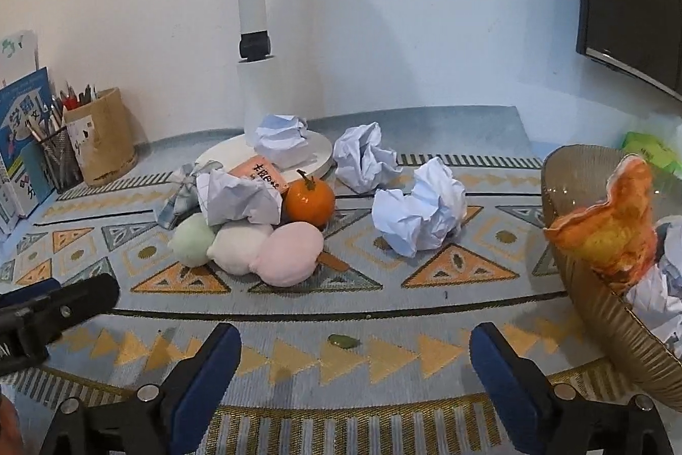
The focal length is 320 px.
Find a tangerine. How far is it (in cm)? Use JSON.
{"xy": [309, 201], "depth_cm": 22.8}
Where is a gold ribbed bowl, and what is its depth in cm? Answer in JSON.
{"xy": [604, 328], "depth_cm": 11.0}
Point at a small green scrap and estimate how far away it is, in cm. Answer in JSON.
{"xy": [342, 341], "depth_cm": 16.7}
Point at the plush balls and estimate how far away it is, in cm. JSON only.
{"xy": [248, 249], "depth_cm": 18.9}
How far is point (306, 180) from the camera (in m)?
0.236
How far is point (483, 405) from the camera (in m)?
0.133
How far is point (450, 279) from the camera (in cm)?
20.1
